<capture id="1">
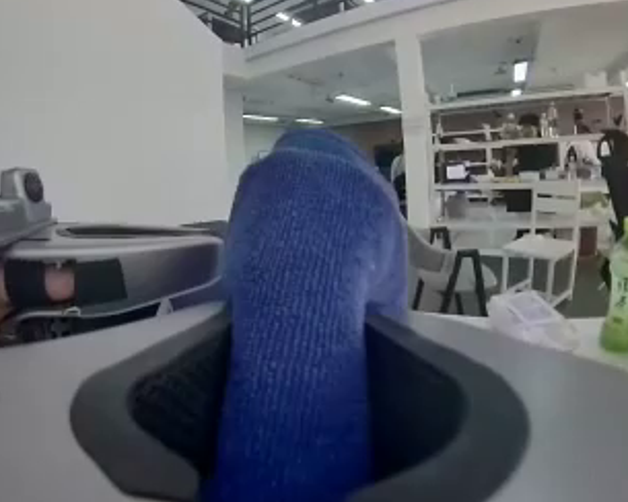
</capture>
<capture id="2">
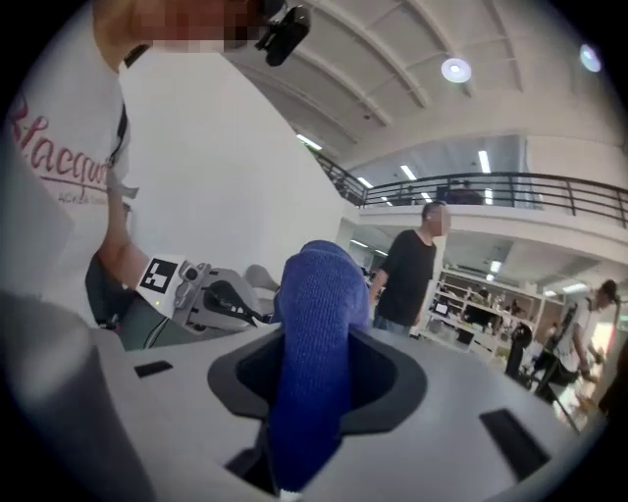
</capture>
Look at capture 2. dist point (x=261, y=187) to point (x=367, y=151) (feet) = 16.5
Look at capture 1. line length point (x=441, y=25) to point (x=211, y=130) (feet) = 8.1
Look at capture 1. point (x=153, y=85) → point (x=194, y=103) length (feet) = 1.1
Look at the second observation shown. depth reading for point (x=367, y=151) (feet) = 15.5
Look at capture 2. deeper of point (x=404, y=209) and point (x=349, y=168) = point (x=349, y=168)
